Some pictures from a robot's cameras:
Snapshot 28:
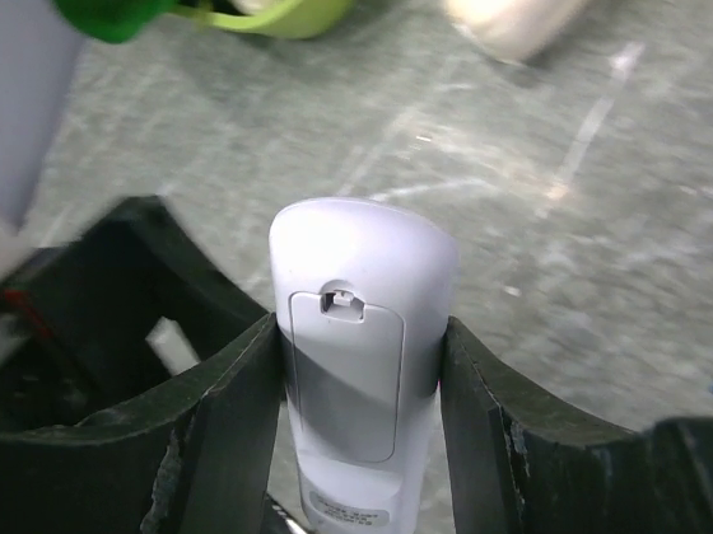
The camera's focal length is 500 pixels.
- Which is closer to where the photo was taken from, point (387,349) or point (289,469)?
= point (387,349)
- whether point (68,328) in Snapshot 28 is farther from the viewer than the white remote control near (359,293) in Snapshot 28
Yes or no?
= yes
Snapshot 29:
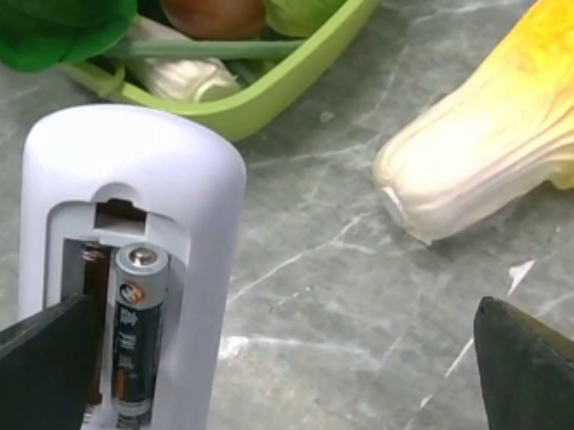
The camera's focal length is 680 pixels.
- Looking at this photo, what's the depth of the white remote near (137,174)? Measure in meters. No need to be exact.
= 0.13
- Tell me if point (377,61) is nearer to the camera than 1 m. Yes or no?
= yes
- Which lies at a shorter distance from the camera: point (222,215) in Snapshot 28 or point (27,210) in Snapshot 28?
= point (222,215) in Snapshot 28
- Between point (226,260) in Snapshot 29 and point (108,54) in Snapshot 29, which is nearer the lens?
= point (226,260) in Snapshot 29
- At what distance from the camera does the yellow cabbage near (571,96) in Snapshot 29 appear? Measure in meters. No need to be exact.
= 0.40
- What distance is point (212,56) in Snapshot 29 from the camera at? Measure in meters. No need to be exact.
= 0.44
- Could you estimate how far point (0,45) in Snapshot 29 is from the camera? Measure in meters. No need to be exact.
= 0.39
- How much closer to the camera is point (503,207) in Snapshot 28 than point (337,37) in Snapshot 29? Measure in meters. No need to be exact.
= 0.12
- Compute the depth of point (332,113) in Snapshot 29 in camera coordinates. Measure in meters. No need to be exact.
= 0.51
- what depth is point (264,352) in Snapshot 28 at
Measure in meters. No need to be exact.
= 0.12
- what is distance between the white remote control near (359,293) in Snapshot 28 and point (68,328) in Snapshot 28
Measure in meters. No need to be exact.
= 0.11
